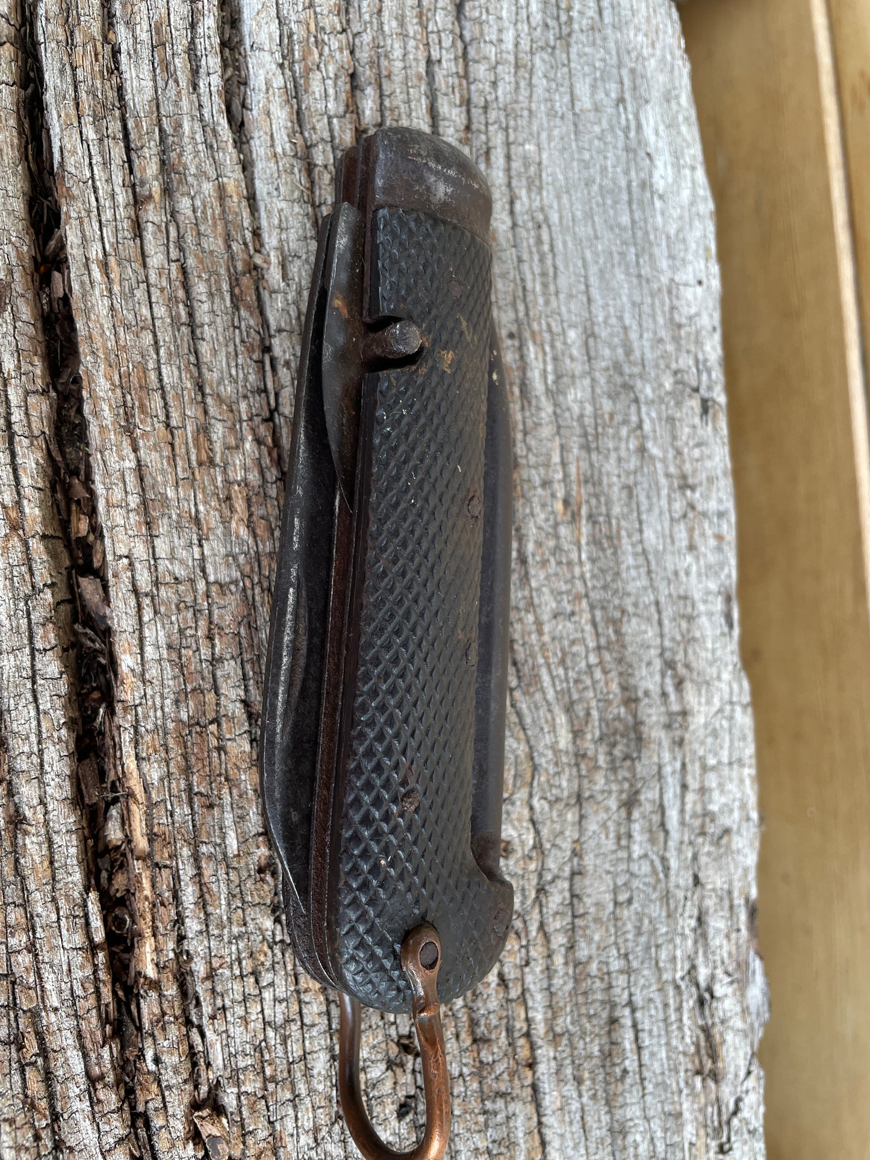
Prompt: Tell me how far into the scene the checkered handle scale seen at (418, 626) sits, measured from the camera.
Response: I'd say 14.3 centimetres.

Prompt: How long is the checkered handle scale seen at (418, 626), measured along its longest visible side?
Response: Best guess, 10.2 centimetres.

